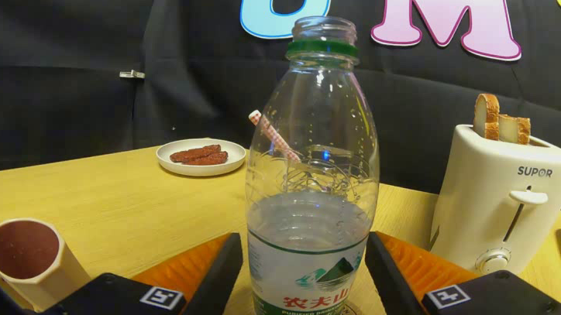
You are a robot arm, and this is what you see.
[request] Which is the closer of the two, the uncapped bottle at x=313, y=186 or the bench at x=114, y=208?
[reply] The closer one is the uncapped bottle.
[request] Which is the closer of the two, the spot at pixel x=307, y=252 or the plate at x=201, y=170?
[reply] The closer one is the spot at pixel x=307, y=252.
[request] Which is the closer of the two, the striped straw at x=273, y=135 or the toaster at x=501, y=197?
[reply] The closer one is the striped straw.
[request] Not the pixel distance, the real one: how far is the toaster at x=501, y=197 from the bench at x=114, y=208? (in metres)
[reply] It comes to 0.471 metres.
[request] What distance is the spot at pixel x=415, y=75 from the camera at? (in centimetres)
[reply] Estimated at 43.7 centimetres.
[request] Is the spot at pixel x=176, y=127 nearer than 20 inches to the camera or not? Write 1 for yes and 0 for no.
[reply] 0
